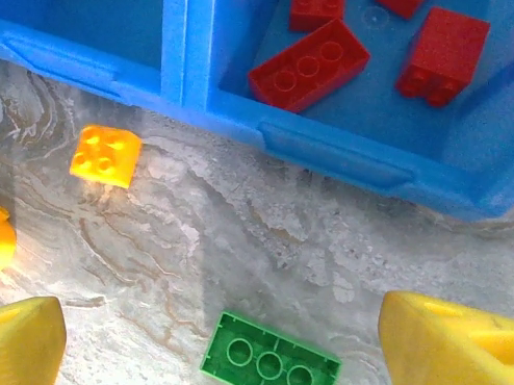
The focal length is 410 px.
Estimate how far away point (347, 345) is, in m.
0.218
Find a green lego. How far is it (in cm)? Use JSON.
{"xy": [284, 373], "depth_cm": 20.6}
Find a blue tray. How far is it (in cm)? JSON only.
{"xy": [169, 41], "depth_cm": 18.1}
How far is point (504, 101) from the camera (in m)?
0.185
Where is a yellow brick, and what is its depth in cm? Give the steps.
Pixel: (106, 155)
Edges: (77, 148), (136, 162)
Size in the image = √((136 − 77)² + (162 − 148)²) = 61 px
Actual size ≈ 3.6 cm
Distance = focal length × actual size ÷ size in the image = 410 × 3.6 ÷ 61 = 24.2 cm
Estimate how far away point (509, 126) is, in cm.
17.1
